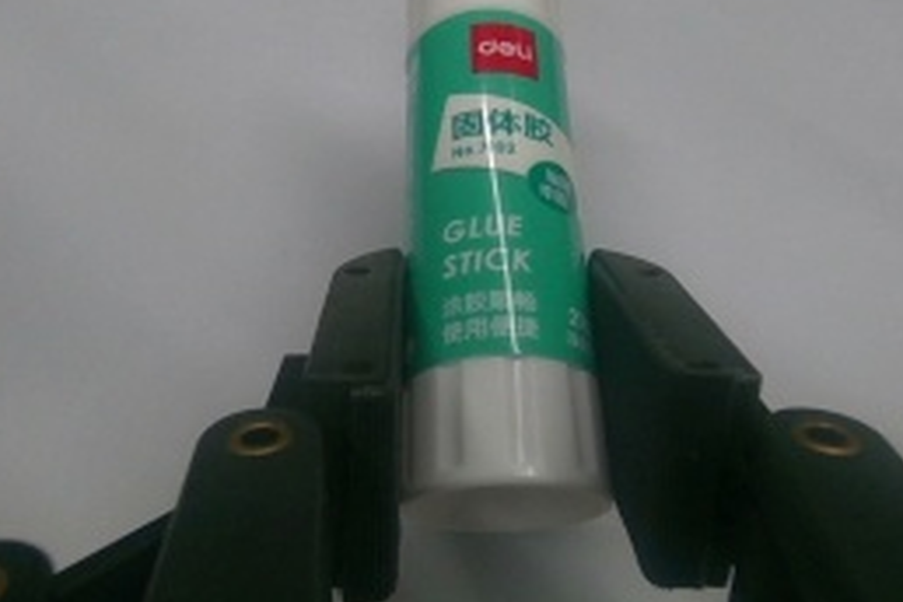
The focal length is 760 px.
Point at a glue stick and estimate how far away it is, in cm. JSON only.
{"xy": [502, 456], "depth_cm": 7.1}
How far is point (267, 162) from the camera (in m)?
0.166
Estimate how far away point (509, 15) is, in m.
0.096
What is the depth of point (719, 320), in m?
0.140
